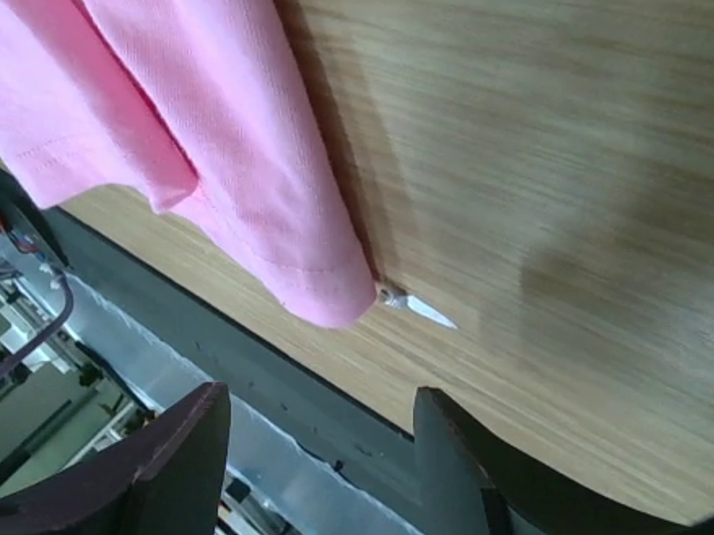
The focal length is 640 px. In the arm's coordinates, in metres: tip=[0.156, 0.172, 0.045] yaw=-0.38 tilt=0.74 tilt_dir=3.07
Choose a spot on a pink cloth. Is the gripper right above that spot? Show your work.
Pink cloth: pixel (192, 86)
Going straight down, the gripper lands at: (417, 287)
Offset right in the image ~ -0.057 m
Offset up in the image ~ 0.041 m
Image right, in the arm's axes = (cos(yaw), sin(yaw)) = (cos(-0.38), sin(-0.38)) = (0.929, -0.371)
Image up, in the arm's axes = (-sin(yaw), cos(yaw)) = (0.371, 0.929)
Move = offset right * image right + offset up * image up = -0.057 * (0.929, -0.371) + 0.041 * (0.371, 0.929) = (-0.038, 0.059) m
New position = tip + move = (0.156, 0.172) + (-0.038, 0.059) = (0.118, 0.231) m
Length of the move = sqrt((-0.038)**2 + 0.059**2) = 0.070 m
Lined up (within 0.02 m)? 0.070 >= 0.02, so no
